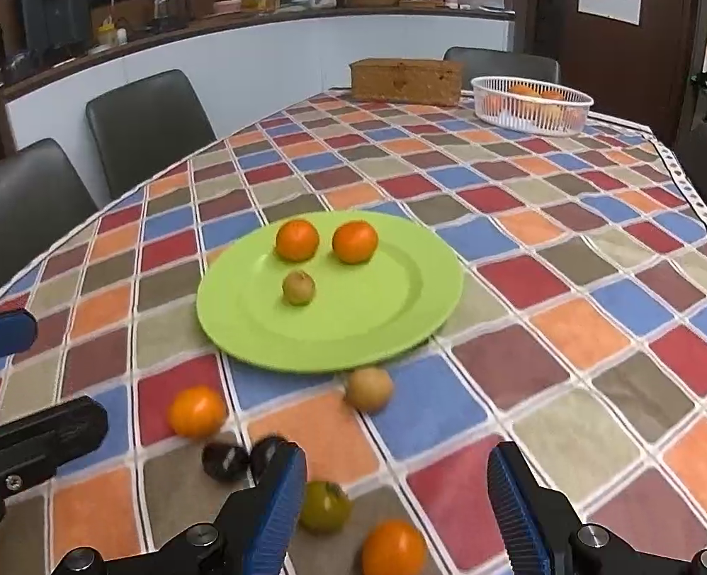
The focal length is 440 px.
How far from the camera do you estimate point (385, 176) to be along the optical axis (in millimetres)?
560

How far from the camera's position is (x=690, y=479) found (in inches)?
7.43

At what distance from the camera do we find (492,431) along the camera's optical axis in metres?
0.239

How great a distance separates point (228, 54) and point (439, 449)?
1.533 metres

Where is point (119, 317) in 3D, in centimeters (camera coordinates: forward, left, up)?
(35.8, 21.4, -2.2)

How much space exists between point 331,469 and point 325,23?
208.8 centimetres

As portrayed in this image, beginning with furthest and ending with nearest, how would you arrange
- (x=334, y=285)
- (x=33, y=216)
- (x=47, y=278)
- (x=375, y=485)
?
(x=33, y=216), (x=47, y=278), (x=334, y=285), (x=375, y=485)

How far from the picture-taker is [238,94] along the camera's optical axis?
1459mm

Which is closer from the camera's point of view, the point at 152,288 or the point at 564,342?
the point at 564,342

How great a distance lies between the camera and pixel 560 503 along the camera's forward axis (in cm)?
7.9

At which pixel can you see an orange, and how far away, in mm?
[392, 553], 163 mm

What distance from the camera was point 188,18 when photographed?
1429 millimetres

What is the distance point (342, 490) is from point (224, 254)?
0.808 feet

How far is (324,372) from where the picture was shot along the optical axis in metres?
0.288

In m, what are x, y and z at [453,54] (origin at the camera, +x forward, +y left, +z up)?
(1.153, -0.277, 0.703)

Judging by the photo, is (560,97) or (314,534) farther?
(560,97)

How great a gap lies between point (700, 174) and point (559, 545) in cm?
76.9

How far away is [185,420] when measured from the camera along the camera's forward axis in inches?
9.34
